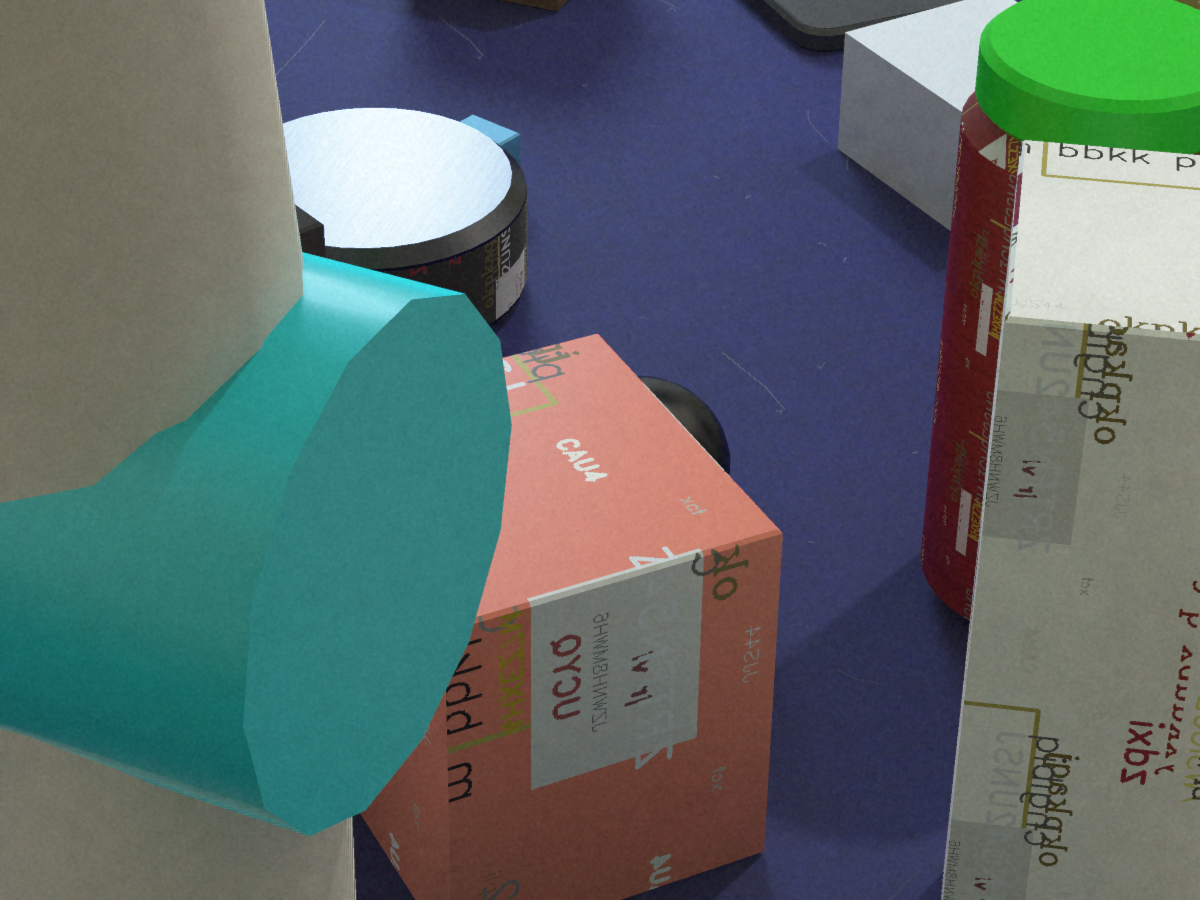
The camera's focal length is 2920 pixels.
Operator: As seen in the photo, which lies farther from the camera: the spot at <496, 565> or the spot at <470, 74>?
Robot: The spot at <470, 74>
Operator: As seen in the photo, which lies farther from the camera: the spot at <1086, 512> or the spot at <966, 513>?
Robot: The spot at <966, 513>
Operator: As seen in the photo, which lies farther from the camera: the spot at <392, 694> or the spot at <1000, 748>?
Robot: The spot at <1000, 748>
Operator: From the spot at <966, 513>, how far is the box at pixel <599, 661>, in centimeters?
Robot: 13.0 centimetres
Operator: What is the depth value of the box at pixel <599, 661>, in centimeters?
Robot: 56.4 centimetres
